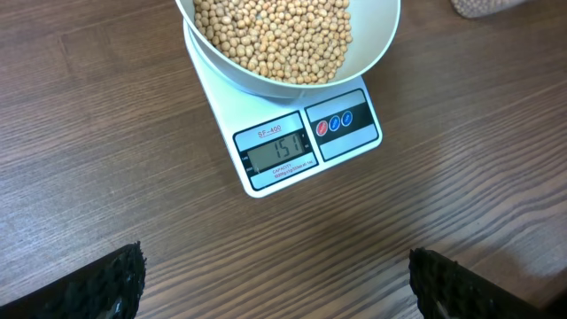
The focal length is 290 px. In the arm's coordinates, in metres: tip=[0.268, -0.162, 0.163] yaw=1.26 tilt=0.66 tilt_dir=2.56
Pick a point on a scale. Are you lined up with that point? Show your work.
Scale: at (292, 136)
Going straight down, the gripper lands at: (243, 230)
Gap right in the image: about 0.041 m
Gap up in the image: about 0.085 m
Image right, in the arm's axes = (cos(yaw), sin(yaw)) = (cos(1.26), sin(1.26)) = (0.306, 0.952)
Image up, in the arm's axes = (-sin(yaw), cos(yaw)) = (-0.952, 0.306)
Move = gap right * image right + gap up * image up = 0.041 * (0.306, 0.952) + 0.085 * (-0.952, 0.306) = (-0.068, 0.065) m
Target = tip + move = (0.268, -0.162) + (-0.068, 0.065) = (0.200, -0.097) m
Distance to move = sqrt((-0.068)^2 + 0.065^2) = 0.094 m
Lined up (within 0.02 m)? 0.094 >= 0.02, so no
